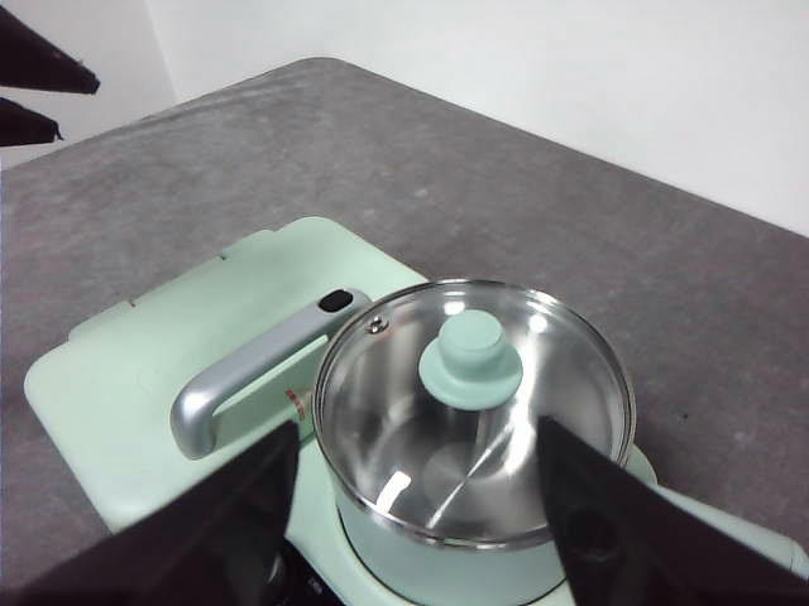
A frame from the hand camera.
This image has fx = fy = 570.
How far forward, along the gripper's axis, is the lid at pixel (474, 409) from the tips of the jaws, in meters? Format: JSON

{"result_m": 0.117}

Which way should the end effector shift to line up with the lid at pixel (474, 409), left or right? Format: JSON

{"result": "right"}

